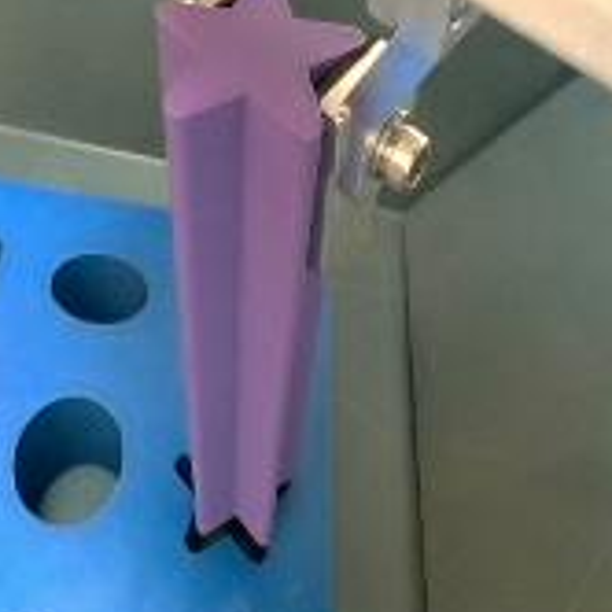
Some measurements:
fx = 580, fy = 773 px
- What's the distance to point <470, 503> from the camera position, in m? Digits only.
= 0.278
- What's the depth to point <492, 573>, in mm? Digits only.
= 258
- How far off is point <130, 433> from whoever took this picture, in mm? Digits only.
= 233
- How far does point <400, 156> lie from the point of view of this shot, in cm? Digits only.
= 11.4
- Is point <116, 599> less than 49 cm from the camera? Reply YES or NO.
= YES
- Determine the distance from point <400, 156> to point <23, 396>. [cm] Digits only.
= 18.6
